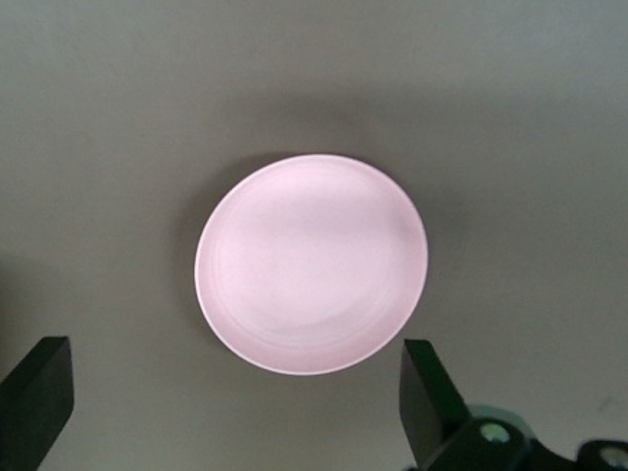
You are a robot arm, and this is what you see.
Do you know how wide the pink plate is?
A. 20 centimeters
B. 14 centimeters
A. 20 centimeters

